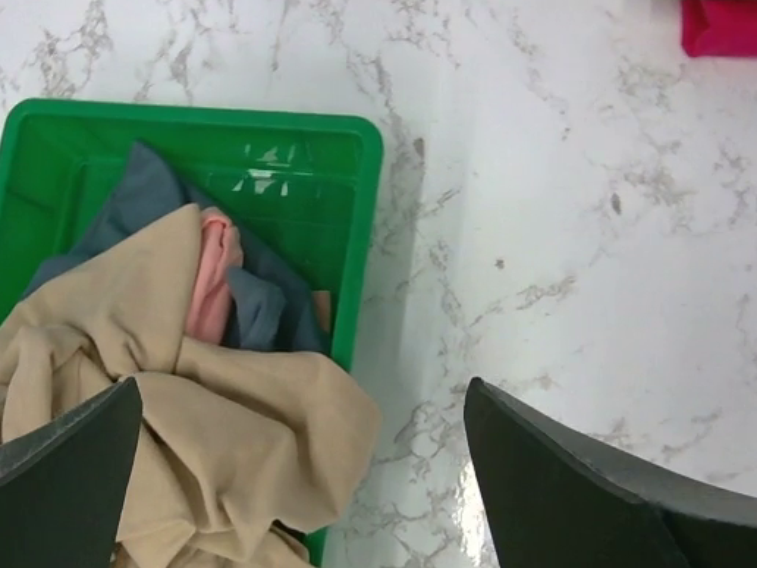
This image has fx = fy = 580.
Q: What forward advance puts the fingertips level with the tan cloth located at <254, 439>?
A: About 5.8 centimetres
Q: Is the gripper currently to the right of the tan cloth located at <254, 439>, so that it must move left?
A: Yes
